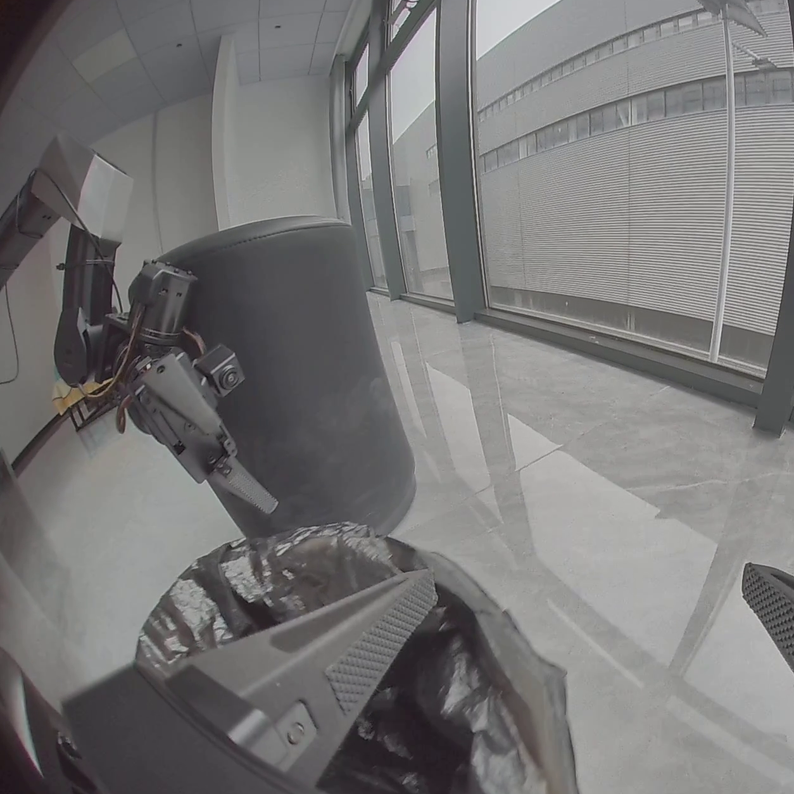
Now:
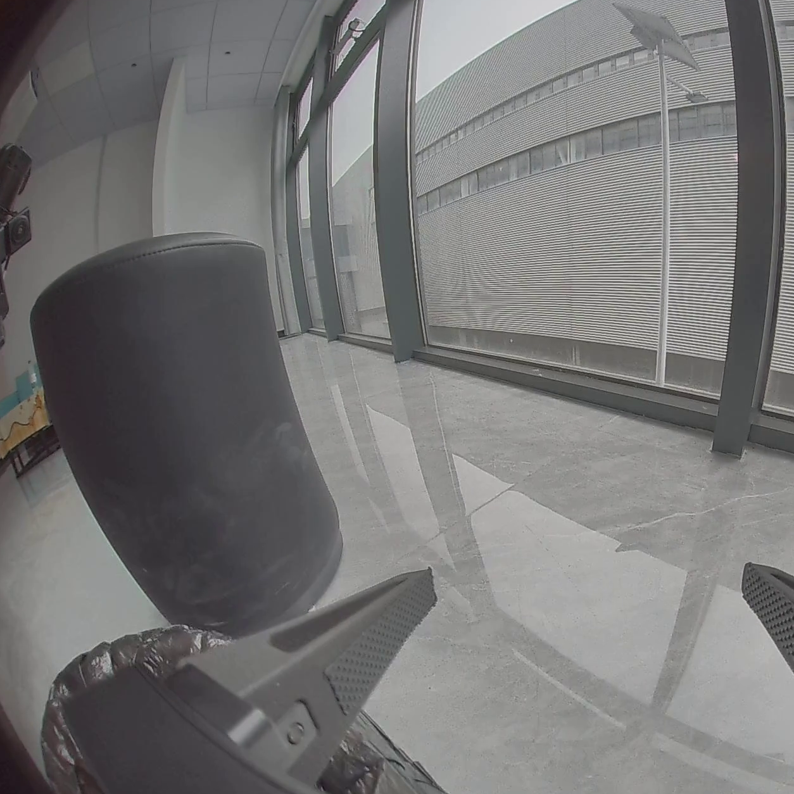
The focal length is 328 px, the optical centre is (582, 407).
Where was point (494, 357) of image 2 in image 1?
[552, 318]
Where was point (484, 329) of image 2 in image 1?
[543, 290]
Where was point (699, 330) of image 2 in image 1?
[758, 303]
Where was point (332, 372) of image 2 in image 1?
[394, 330]
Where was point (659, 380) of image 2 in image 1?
[713, 353]
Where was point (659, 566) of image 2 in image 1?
[691, 530]
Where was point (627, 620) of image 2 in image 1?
[656, 576]
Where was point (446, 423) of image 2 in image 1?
[504, 381]
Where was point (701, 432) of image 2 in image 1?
[745, 408]
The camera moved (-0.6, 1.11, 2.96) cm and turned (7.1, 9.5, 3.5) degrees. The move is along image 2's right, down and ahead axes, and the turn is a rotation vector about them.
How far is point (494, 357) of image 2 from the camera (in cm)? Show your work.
Same point in image 1: (552, 318)
Lens distortion: small
Corrected for the turn = (552, 318) rotated by (-7.1, -9.5, -3.5) degrees = (493, 362)
Disparity in y = 362 − 357 = 5 px, too small to triangulate
Depth by eye ≈ 113.8 cm
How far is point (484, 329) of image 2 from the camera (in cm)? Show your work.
Same point in image 1: (543, 290)
Lens distortion: small
Corrected for the turn = (543, 290) rotated by (-7.1, -9.5, -3.5) degrees = (483, 335)
Disparity in y = 335 − 329 = 6 px, too small to triangulate
Depth by eye ≈ 113.5 cm
